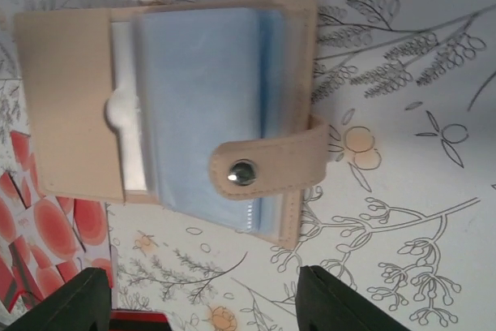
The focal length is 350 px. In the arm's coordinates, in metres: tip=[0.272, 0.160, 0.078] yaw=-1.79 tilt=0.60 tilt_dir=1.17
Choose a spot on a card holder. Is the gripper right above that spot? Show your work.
Card holder: pixel (63, 39)
Spot straight below the gripper: (298, 198)
Offset right in the image: about -0.121 m
Offset up in the image: about 0.065 m
Image right, in the arm's axes = (cos(yaw), sin(yaw)) = (cos(-1.79), sin(-1.79)) = (-0.217, -0.976)
Image up, in the arm's axes = (-sin(yaw), cos(yaw)) = (0.976, -0.217)
Move = offset right * image right + offset up * image up = -0.121 * (-0.217, -0.976) + 0.065 * (0.976, -0.217) = (0.090, 0.104) m
Target = tip + move = (0.272, 0.160) + (0.090, 0.104) = (0.362, 0.264) m
Distance to move = sqrt(0.090^2 + 0.104^2) = 0.138 m
Lined up (within 0.02 m)? 0.138 >= 0.02, so no
